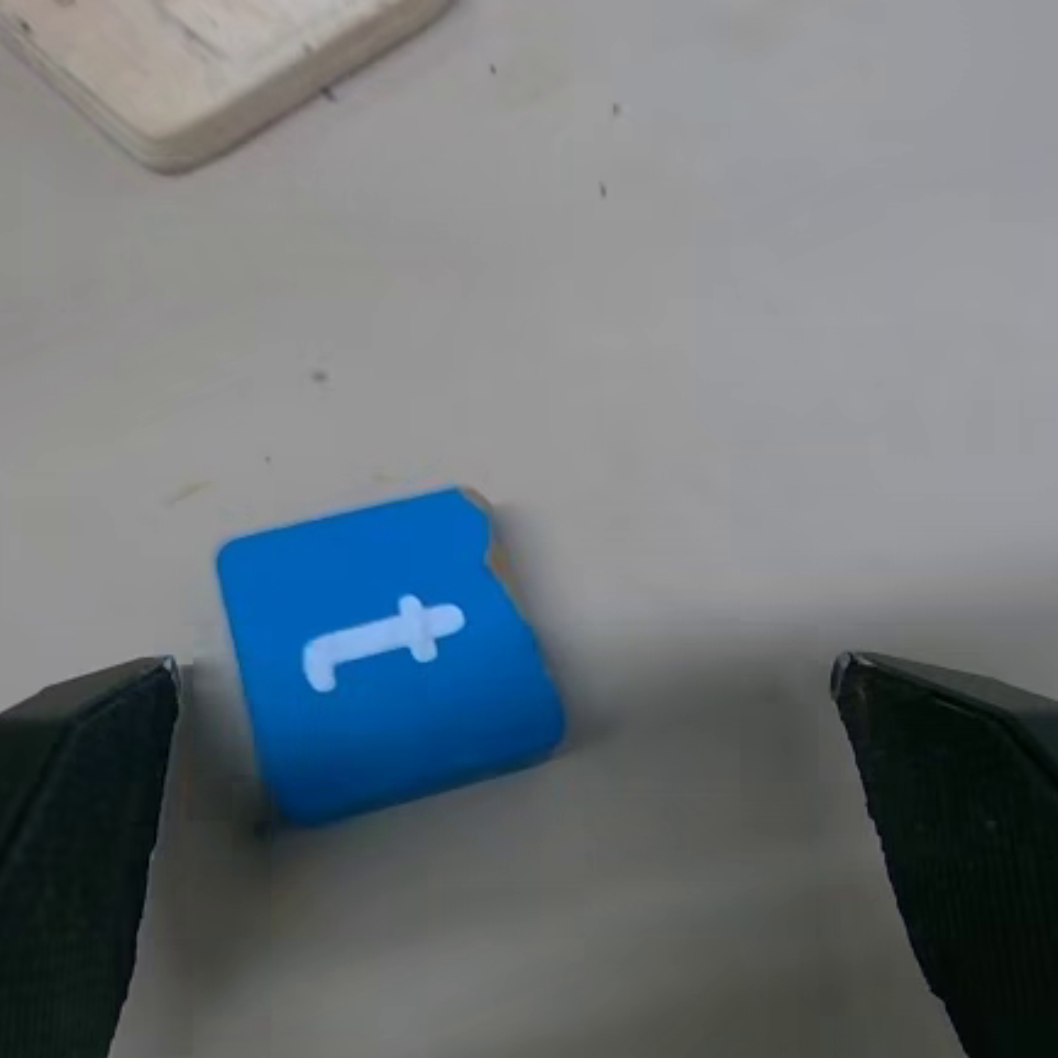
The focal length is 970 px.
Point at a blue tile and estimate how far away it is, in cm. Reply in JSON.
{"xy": [392, 653], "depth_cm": 9.6}
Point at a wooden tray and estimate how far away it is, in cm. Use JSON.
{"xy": [211, 64], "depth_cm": 13.3}
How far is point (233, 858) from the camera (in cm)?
9.4
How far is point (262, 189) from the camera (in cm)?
12.7
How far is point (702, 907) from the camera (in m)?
0.09
